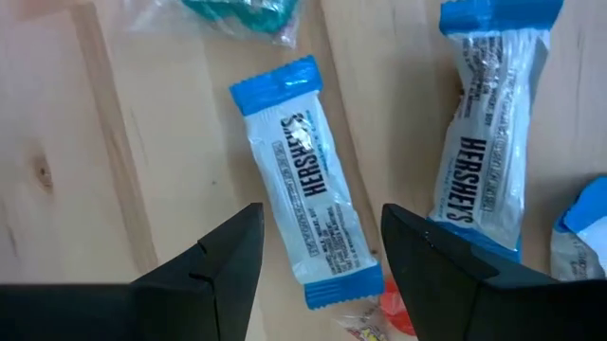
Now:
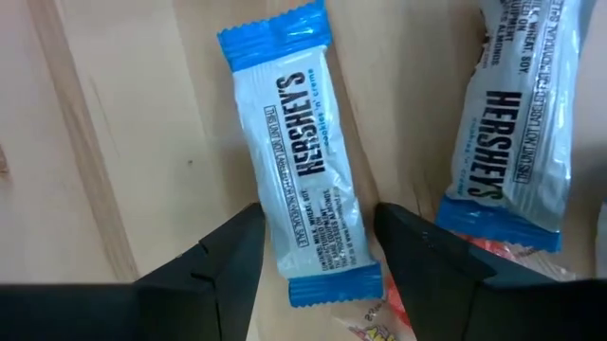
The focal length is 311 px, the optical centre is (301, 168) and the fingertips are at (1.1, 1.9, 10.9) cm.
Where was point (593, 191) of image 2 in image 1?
[546, 217]
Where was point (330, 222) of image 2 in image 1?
[335, 233]
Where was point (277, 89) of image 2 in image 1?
[282, 127]
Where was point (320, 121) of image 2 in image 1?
[319, 151]
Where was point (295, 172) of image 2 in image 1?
[302, 194]
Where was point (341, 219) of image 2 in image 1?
[344, 230]
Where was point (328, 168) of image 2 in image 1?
[329, 188]
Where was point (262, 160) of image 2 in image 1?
[274, 186]
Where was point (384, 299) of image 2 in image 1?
[376, 304]
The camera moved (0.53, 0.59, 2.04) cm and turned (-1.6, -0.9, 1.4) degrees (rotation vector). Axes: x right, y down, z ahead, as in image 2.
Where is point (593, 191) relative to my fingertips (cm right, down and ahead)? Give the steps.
Same point in image 1: (546, 217)
Lens distortion: small
Without the rotation = (546, 217) rotated by (1.6, 0.9, -1.4) degrees = (554, 203)
Disparity in x = 554 - 593 = -39 px
Pixels from centre = 554 - 301 = 253 px
Depth = (focal length * move right - pixels from centre * move ahead) / disparity = (311 * 0.53 - 253 * 2.04) / (-39) = (164.83 - 516.12) / (-39) = -351.29 / (-39) = 9.0 cm
Right of the camera ≈ 8.6 cm
Down from the camera ≈ 0.7 cm
Offset = (right, down, depth) - fingertips = (8.6, 0.7, 9.0) - (1.1, 1.9, 10.9) = (7.5, -1.2, -1.9) cm
Between the fingers? no
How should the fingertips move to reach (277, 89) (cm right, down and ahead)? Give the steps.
Same point in image 1: (282, 127)
Lens distortion: small
Without the rotation = (282, 127) rotated by (1.6, 0.9, -1.4) degrees = (286, 119)
Disparity in y = 119 - 89 = 30 px
Pixels from centre = 119 - 168 = -49 px
Depth = (focal length * move down - pixels from centre * move ahead) / disparity = (311 * 0.59 - (-49) * 2.04) / 30 = (183.49 - (-99.96)) / 30 = 283.45 / 30 = 9.4 cm
Right of the camera = (x - centre x) * depth / focal length = (277 - 301) * 9.4 / 311 = -0.7 cm
Down from the camera = (y - centre y) * depth / focal length = (89 - 168) * 9.4 / 311 = -2.4 cm
Offset = (right, down, depth) - fingertips = (-0.7, -2.4, 9.4) - (1.1, 1.9, 10.9) = (-1.8, -4.3, -1.5) cm
Between the fingers? no
